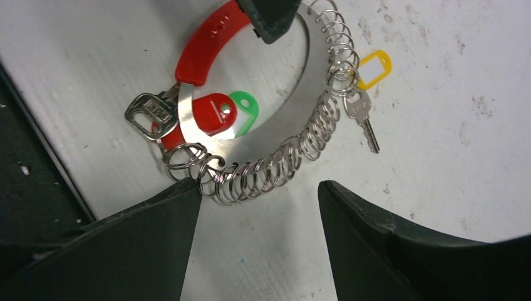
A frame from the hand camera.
Operator: If the silver key at <356, 101> were pushed toward the left edge of the photo, would it get horizontally farther from the green tag at <244, 100>?
Robot: no
Operator: Suppose someone at the camera is told the green tag at <244, 100> is leftward of the silver key at <356, 101>. Were they told the truth?
Robot: yes
Operator: If the picture were rotated 90 degrees to the right, would the red-tagged key at <215, 110> sit below or above the yellow tag at <375, 68>?
Robot: above
Operator: If the red-tagged key at <215, 110> were knocked directly away from the yellow tag at <375, 68>, would it slide toward the right or left edge of the picture?
Robot: left
